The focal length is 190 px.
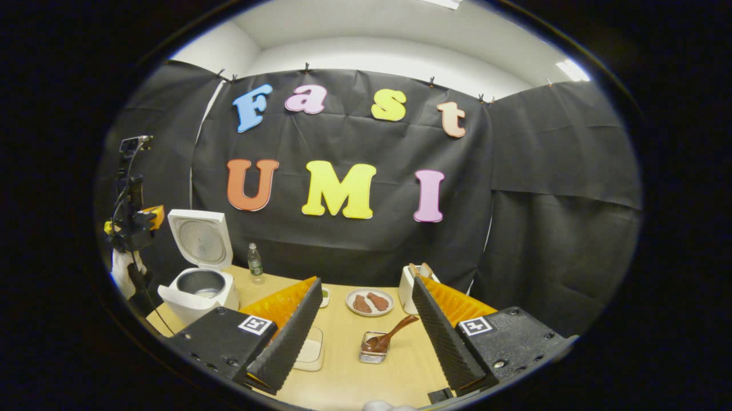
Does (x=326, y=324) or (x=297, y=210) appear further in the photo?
(x=297, y=210)

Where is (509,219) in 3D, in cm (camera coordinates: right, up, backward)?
(81.6, -6.7, -83.3)

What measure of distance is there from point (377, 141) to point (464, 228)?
76.5 cm

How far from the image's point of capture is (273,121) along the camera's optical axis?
0.806 metres

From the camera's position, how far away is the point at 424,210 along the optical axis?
3.150 ft

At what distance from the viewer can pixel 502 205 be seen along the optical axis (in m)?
0.901

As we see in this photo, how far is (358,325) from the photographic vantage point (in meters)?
0.532

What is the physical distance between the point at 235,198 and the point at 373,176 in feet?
2.460

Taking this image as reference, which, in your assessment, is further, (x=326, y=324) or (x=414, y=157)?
(x=414, y=157)

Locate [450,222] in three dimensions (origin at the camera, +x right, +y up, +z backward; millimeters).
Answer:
(478, -90, -991)

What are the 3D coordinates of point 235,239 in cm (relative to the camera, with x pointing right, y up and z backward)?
(-72.4, -18.9, -81.3)

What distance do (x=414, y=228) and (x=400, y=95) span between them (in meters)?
0.918

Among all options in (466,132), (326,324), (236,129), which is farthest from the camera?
(466,132)

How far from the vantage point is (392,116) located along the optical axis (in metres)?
0.935

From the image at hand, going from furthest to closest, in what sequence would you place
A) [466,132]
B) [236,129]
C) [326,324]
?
[466,132] → [236,129] → [326,324]

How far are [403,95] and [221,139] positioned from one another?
113.5 cm

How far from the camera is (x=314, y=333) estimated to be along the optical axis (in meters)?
0.456

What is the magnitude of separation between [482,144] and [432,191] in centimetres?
57.3

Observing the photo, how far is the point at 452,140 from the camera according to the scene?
0.987 metres

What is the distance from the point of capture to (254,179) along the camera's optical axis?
815 millimetres

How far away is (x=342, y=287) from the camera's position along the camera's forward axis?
2.651 feet

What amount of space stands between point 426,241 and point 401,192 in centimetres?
33.5
